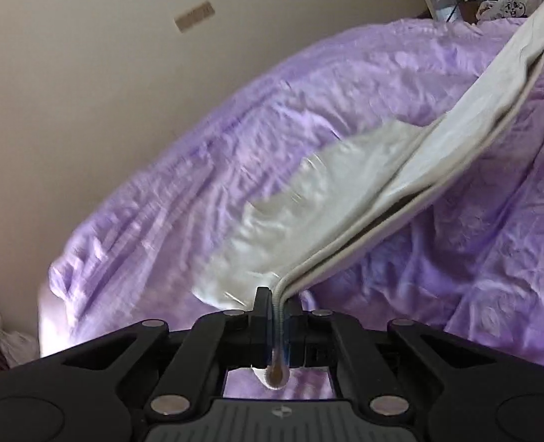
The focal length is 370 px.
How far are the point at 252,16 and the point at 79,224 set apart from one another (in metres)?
1.609

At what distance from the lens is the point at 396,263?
451 mm

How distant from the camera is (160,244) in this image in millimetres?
781

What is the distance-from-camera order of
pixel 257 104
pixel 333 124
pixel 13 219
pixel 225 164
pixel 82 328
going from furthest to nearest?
pixel 13 219 > pixel 257 104 > pixel 225 164 > pixel 333 124 > pixel 82 328

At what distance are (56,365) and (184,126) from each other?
2113 mm

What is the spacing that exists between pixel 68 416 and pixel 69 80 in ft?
6.847

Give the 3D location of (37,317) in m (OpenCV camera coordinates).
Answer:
(-1.352, 0.568, 1.803)

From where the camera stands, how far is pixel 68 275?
35.24 inches

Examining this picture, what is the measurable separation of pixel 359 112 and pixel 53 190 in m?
1.677

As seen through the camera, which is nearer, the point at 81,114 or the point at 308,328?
the point at 308,328

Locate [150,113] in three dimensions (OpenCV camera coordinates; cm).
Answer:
(-67.7, -59.1, 194.4)

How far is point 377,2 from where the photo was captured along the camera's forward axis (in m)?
2.443

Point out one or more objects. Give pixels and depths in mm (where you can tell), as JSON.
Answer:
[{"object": "small cream-white garment", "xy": [439, 155]}, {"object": "beige wall", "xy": [80, 25], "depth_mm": 1625}, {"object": "purple bedspread", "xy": [529, 195], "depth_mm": 375}, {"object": "switch plate", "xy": [195, 16], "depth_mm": 1921}]

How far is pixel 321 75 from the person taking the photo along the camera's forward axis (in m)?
1.103

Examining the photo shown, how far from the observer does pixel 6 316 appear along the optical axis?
1.710 meters

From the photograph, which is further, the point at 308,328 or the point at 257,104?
the point at 257,104

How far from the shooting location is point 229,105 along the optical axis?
1355 mm

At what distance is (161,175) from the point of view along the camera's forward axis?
3.824 feet
